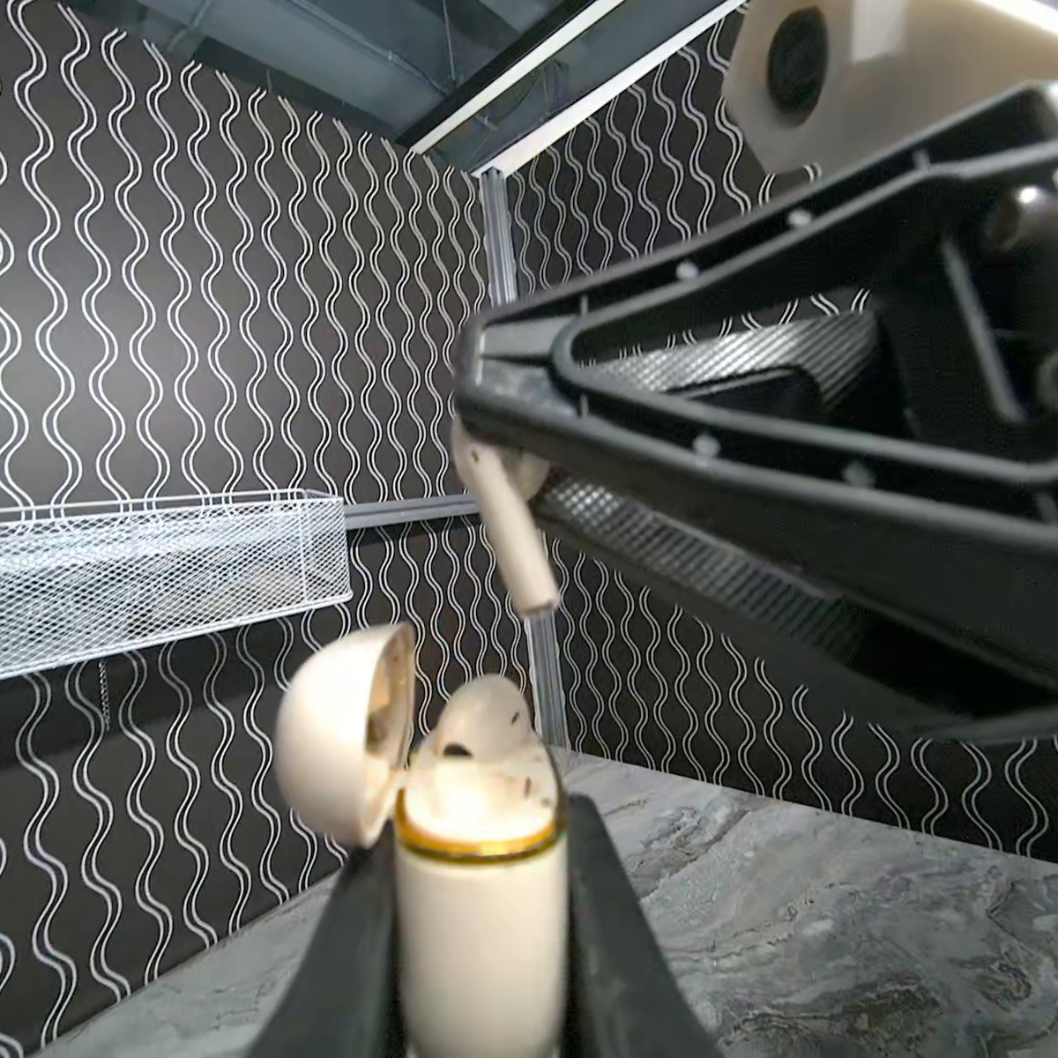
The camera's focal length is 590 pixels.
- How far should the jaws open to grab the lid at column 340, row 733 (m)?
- about 0.019 m
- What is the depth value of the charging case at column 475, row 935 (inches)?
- about 2.6 in
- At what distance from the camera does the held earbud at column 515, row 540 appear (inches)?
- about 3.1 in
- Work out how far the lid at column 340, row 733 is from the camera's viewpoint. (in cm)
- about 7.7 cm
